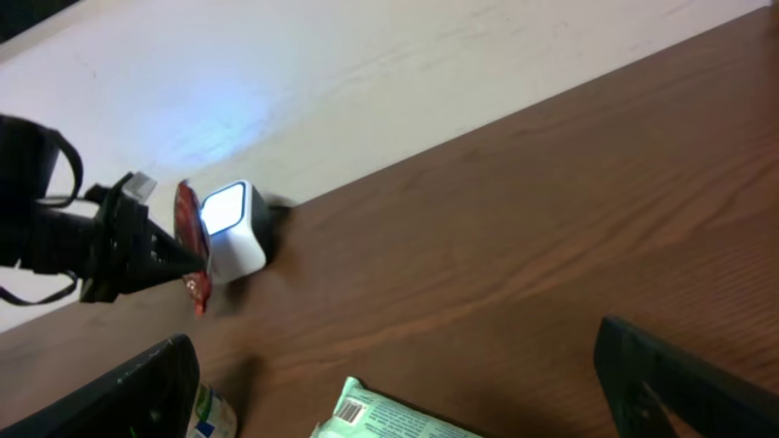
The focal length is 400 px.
Along the tool axis, the teal pack sits beyond the tool tip by 10.2 cm.
From the hand camera's perspective, the teal pack is offset from the gripper centerline by 14.8 cm down.
With respect to the fingers, the teal pack is located on the left.
